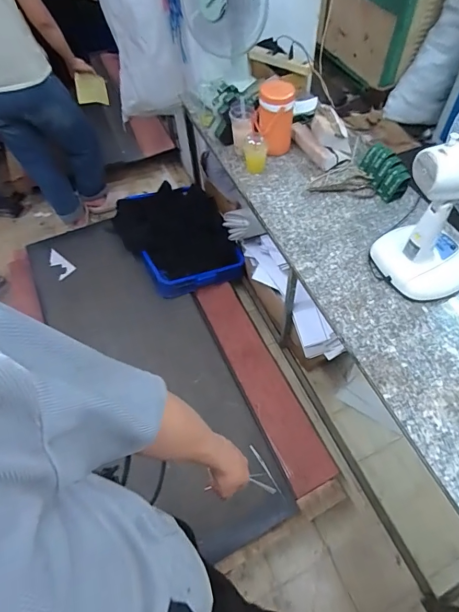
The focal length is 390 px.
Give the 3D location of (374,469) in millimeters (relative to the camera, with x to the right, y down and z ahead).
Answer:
(568, 626, 1521)

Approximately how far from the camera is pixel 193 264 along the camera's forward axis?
1.812 m

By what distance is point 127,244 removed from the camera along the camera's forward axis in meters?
1.883

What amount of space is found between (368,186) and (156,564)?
1.269m

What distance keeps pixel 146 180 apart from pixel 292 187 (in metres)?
1.516

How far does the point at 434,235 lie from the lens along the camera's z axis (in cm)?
103.6

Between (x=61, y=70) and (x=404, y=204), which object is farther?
(x=61, y=70)

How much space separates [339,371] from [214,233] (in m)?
0.823

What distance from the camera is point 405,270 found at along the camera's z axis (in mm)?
1039

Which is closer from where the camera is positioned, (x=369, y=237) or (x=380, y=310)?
(x=380, y=310)

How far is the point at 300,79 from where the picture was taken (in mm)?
1629

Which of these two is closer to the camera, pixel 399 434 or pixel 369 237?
pixel 369 237

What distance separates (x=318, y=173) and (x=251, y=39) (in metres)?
0.564

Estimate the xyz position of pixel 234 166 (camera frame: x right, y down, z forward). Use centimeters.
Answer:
(2.6, -53.5, 144.7)

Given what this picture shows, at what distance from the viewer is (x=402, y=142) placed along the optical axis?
2492mm

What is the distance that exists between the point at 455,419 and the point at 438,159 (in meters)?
0.584

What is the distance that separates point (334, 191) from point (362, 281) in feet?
1.278

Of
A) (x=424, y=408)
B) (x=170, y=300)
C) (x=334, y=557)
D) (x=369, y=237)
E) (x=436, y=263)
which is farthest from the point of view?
(x=170, y=300)

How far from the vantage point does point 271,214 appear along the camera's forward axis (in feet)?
4.230

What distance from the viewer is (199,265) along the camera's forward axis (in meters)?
1.813

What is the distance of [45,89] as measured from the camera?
1.590 m

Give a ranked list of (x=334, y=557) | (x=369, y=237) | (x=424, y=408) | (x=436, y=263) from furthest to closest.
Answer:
(x=334, y=557) > (x=369, y=237) > (x=436, y=263) > (x=424, y=408)

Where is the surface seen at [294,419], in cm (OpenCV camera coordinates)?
(24.1, 40.0, 142.1)
